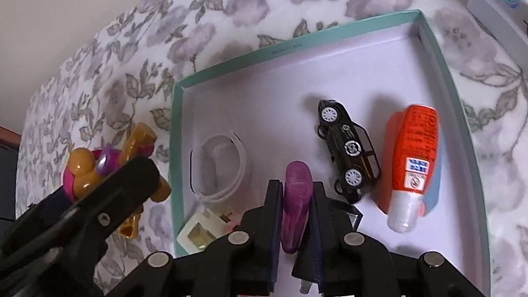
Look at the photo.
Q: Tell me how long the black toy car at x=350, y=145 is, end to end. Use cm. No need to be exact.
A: approx. 7 centimetres
